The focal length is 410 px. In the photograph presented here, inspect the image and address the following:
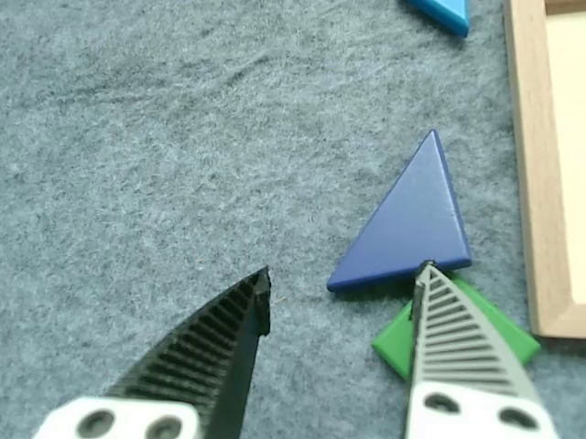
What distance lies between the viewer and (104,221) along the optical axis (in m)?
0.18

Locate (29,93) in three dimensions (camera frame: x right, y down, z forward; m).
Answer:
(-0.124, -0.059, 0.196)

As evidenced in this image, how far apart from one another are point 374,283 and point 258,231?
1.91 inches

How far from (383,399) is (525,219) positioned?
2.90 inches

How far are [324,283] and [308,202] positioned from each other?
3.1 cm

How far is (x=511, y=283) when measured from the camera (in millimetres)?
134

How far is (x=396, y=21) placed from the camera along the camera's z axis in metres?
0.16

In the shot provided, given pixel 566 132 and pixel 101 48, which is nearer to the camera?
pixel 566 132

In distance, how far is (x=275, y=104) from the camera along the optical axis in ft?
0.54

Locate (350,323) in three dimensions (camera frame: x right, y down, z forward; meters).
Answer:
(0.020, 0.036, 0.143)

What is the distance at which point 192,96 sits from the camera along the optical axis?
6.89 inches

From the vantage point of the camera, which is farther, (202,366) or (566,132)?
(566,132)

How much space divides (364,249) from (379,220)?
11 millimetres

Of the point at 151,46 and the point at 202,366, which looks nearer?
the point at 202,366

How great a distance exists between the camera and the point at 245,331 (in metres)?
0.10

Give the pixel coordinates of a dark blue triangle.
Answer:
(409, 224)

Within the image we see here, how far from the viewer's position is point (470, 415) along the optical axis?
0.07 metres

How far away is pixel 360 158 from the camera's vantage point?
15.3cm
